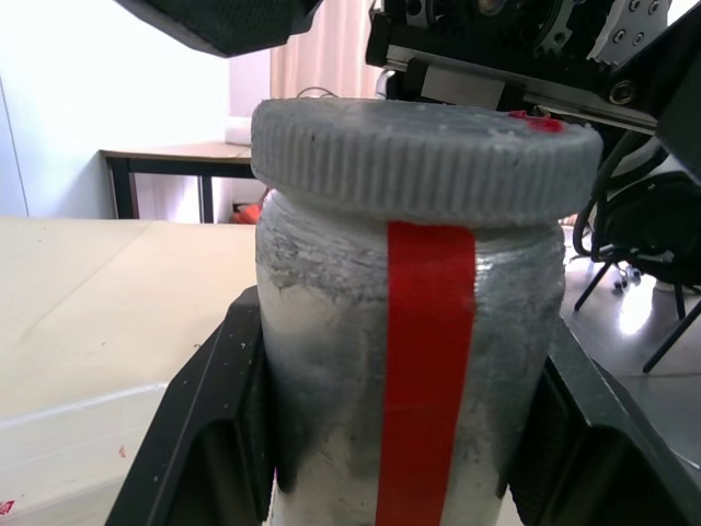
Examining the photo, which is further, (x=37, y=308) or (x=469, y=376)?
(x=37, y=308)

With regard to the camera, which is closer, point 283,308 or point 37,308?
point 283,308

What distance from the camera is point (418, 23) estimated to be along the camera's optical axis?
0.105 m

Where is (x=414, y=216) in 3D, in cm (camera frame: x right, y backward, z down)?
(0.8, -5.3, -0.6)

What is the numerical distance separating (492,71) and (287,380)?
87 mm

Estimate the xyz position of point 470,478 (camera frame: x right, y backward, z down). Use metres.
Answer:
(0.018, -0.064, 0.032)

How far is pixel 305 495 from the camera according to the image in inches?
2.73

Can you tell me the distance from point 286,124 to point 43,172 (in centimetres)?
106.3

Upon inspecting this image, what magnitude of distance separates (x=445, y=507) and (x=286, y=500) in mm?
28

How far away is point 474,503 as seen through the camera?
6.7 cm

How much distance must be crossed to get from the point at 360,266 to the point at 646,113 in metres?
0.077

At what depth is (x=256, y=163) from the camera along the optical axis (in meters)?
0.062

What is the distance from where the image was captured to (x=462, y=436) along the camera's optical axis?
6.0 centimetres

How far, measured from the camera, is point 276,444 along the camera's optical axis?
72mm

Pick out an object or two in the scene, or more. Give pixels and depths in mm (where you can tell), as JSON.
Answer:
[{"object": "jar", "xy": [422, 362], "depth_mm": 56}, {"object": "box", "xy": [65, 439]}]

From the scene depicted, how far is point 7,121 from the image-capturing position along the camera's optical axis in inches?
31.10

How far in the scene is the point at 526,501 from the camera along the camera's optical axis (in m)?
0.068

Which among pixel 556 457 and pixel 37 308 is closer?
pixel 556 457
